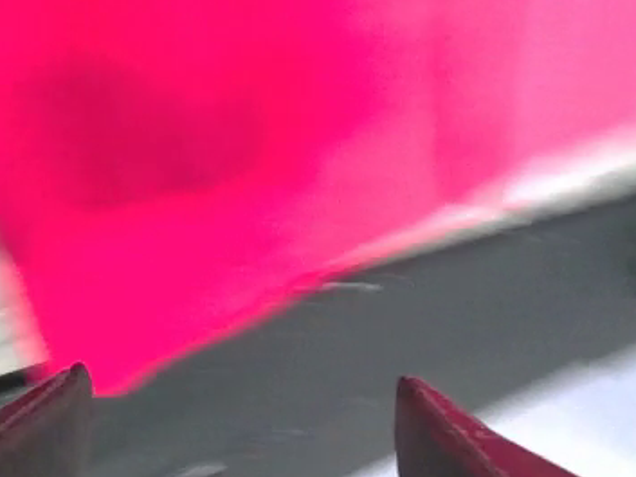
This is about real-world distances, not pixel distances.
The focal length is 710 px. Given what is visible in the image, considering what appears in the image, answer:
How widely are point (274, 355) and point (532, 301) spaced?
0.457 ft

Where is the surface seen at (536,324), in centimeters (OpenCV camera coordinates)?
(10.5, 4.2, 34.6)

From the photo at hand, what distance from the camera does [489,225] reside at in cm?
28.8

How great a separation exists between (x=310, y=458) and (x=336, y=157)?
0.141 m

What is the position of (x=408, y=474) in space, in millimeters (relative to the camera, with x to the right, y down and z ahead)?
(19, 49, 143)

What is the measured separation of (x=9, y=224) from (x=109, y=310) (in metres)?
0.043

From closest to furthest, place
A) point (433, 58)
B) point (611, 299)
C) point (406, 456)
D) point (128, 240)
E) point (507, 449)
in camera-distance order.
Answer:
point (507, 449) → point (406, 456) → point (128, 240) → point (433, 58) → point (611, 299)

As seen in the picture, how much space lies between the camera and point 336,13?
0.199m

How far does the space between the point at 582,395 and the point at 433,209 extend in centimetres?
22.1

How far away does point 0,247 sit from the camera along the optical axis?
0.180 m

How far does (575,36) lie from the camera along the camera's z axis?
0.846 feet

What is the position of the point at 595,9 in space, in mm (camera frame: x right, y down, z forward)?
(95, -78, 257)

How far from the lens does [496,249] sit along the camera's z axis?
29.7 cm

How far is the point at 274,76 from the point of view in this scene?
7.84 inches

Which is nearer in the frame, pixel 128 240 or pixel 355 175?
pixel 128 240

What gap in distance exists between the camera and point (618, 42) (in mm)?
272

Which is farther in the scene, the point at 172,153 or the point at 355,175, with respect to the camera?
the point at 355,175

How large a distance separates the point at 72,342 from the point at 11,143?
67mm

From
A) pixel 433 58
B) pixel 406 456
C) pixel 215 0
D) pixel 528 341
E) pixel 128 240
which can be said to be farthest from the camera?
pixel 528 341

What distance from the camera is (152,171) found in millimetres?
193

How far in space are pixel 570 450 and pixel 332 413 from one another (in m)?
0.242

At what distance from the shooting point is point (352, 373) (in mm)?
285

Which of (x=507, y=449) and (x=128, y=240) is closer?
(x=507, y=449)
